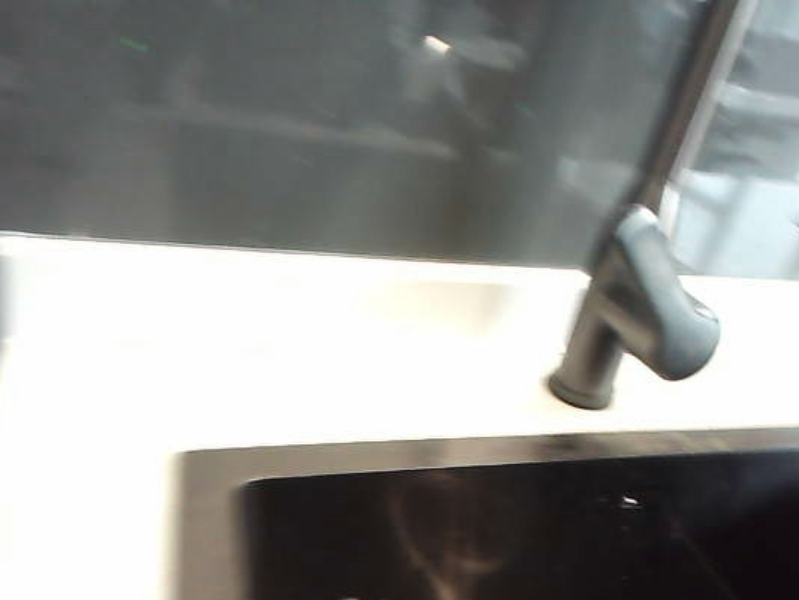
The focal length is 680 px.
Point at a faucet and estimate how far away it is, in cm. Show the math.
Location: (636, 310)
Opposite edges: (585, 296), (715, 347)
Size in pixels = √((715 - 585)² + (347 - 296)²) = 140 px
Physical size ≈ 8.0 cm
Distance = focal length · physical size / size in pixels = 680 · 8.0 / 140 = 38.9 cm
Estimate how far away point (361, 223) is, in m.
0.43
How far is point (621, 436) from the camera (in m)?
0.40
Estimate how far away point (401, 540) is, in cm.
34.5
